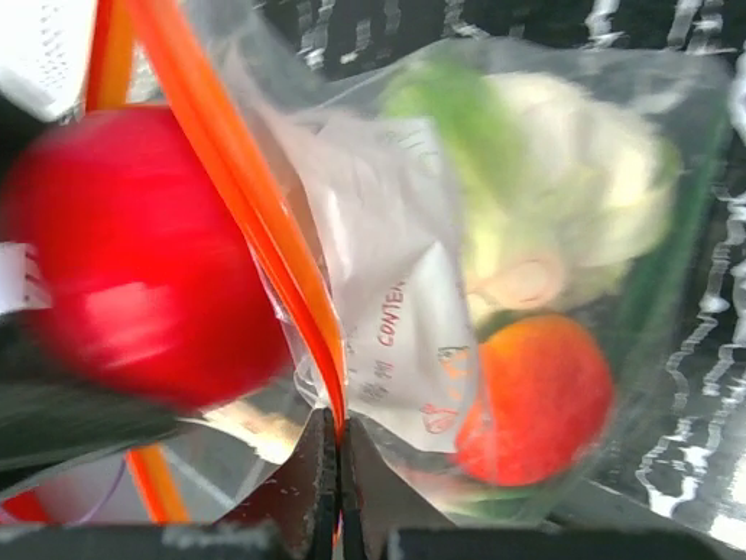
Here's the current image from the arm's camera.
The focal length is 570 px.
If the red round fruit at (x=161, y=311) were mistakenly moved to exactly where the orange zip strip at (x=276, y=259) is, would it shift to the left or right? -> right
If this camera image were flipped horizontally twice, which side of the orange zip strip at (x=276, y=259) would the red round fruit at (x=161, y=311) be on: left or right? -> left
